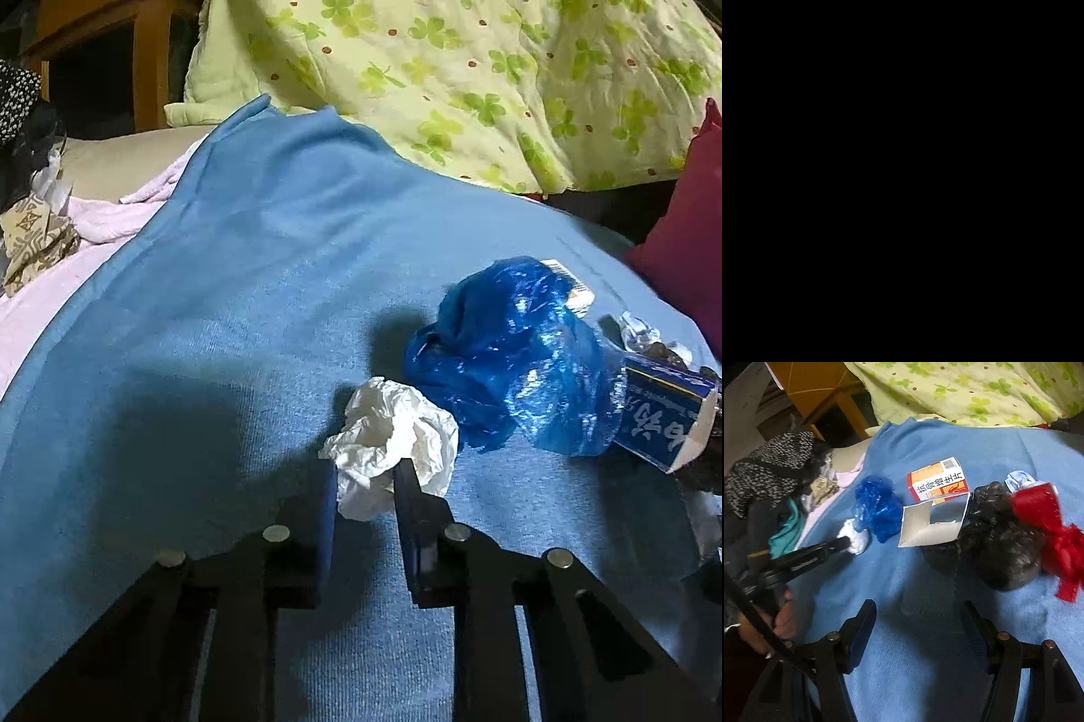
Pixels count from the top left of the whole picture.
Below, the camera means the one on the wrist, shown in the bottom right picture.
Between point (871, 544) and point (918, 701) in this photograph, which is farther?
point (871, 544)

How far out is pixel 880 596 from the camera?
0.20m

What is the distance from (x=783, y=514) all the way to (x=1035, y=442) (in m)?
0.78

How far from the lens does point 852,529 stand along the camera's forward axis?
0.837 feet

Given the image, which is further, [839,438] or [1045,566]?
[839,438]

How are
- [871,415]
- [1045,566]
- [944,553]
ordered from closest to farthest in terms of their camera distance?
[1045,566] → [944,553] → [871,415]

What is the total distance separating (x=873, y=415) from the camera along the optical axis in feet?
2.67

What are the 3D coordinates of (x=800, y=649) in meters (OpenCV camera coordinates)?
(-0.056, 0.055, 0.065)

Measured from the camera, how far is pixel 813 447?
71.1cm

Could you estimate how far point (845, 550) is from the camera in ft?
0.96

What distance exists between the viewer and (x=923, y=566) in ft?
0.64

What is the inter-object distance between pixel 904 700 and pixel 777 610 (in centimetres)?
17.9

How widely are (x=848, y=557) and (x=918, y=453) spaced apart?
0.35m

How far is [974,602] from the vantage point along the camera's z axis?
0.14 meters

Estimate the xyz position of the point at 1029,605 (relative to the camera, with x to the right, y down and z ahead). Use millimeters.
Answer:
(106, 52, 108)

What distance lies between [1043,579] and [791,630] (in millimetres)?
302

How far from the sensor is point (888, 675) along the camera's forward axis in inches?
5.12
